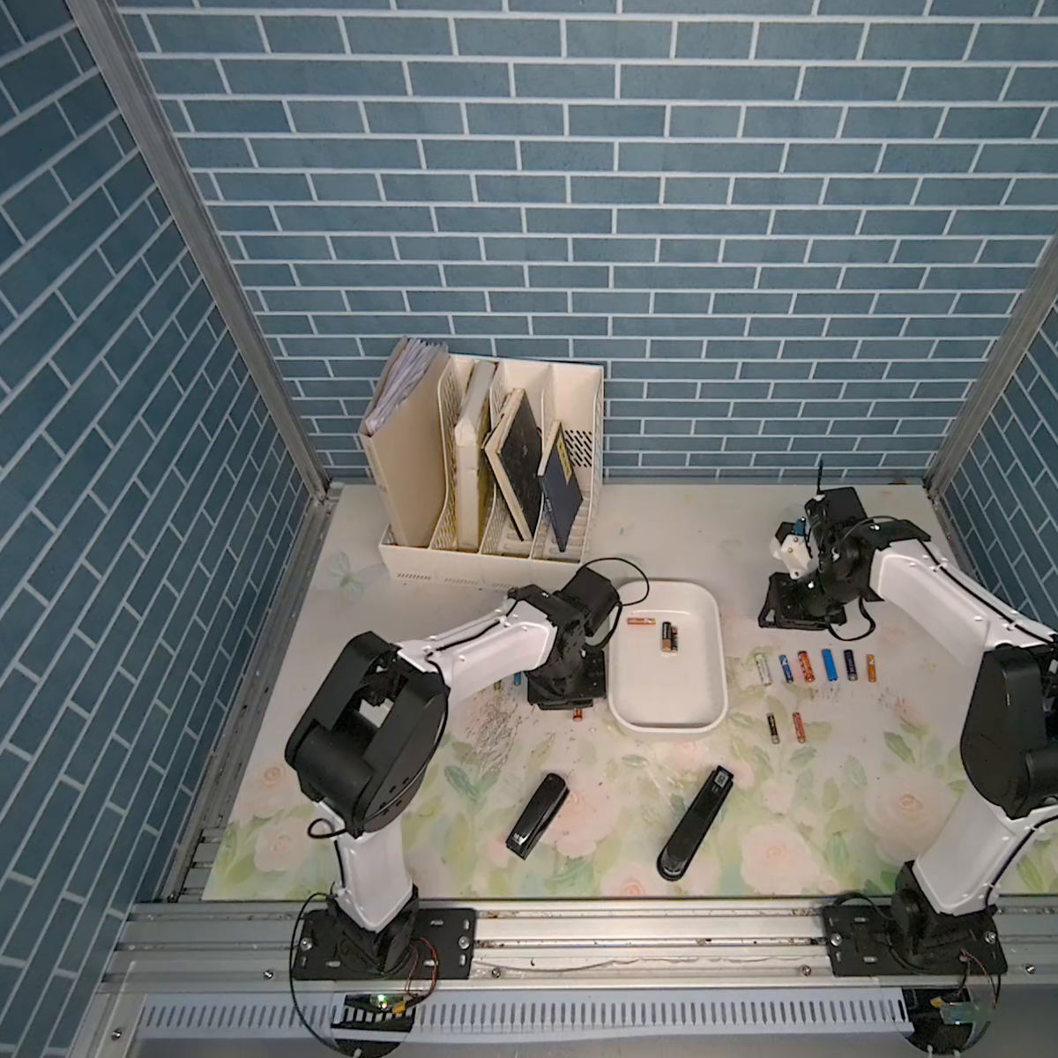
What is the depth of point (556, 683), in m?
0.788
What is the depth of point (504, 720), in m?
0.933
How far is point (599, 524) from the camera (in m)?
1.170
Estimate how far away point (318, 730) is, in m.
0.499
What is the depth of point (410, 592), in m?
1.076
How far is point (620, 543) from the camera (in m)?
1.148
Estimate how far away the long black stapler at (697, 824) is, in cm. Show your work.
Edges: (663, 878), (731, 770)
Real size: about 15.5 cm
Size in the image = sqrt((731 - 663)^2 + (878 - 770)^2) = 128 px
Focal length: about 650 px
Depth = focal length * real size / size in the image = 650 * 15.5 / 128 = 78.7 cm
